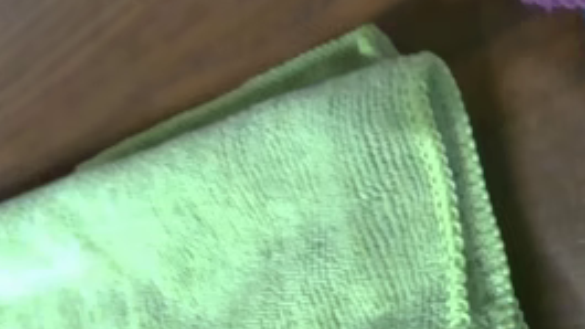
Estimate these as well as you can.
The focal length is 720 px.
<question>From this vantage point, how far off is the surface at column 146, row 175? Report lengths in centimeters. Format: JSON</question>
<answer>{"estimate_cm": 19.3}</answer>
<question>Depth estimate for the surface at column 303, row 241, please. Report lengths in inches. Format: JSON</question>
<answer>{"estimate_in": 6.6}</answer>
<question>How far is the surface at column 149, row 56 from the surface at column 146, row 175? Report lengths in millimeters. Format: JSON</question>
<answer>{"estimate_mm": 56}</answer>
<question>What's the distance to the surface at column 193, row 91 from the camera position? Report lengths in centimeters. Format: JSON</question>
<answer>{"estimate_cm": 22.2}</answer>
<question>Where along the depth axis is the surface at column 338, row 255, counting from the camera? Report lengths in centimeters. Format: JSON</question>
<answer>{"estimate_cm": 16.2}</answer>
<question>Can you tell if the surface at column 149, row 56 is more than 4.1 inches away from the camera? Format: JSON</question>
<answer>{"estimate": true}</answer>
